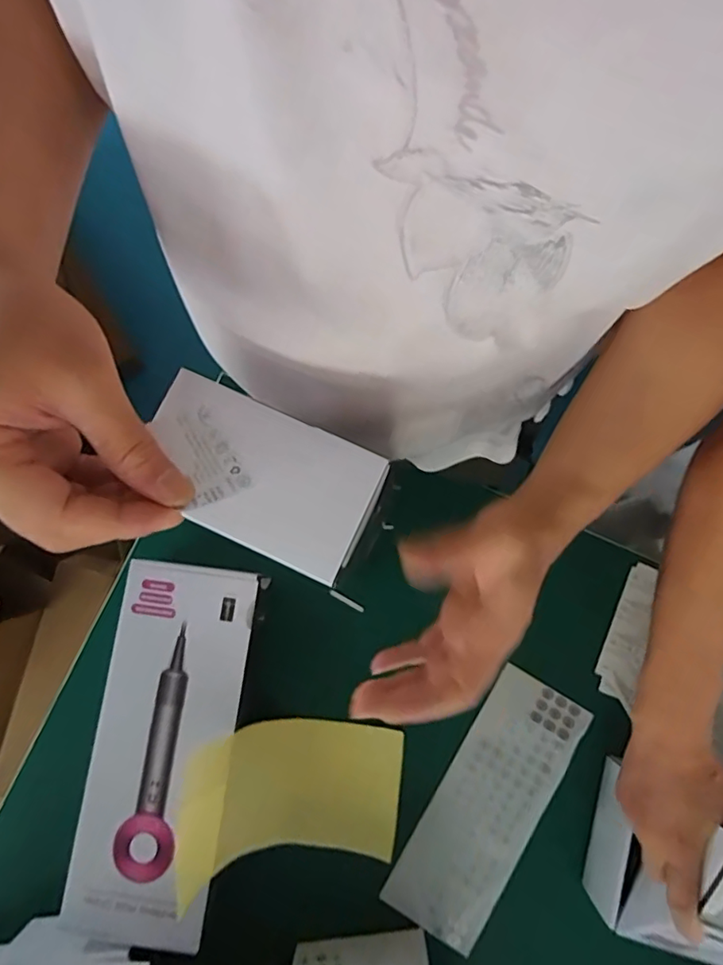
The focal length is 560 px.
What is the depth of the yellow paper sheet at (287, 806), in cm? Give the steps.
Endpoints: (174, 831), (401, 772)
Real span ≈ 23.3 cm
Span in pixels = √((401 − 174)² + (831 − 772)²) = 235 px
Distance from the camera = focal length × real span ÷ span in pixels = 560 × 23.3 ÷ 235 = 55.5 cm
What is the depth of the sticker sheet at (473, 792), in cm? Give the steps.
Endpoints: (552, 687), (422, 928)
Real span ≈ 30.0 cm
Span in pixels = √((552 − 422)² + (928 − 687)²) = 274 px
Distance from the camera = focal length × real span ÷ span in pixels = 560 × 30.0 ÷ 274 = 61.3 cm
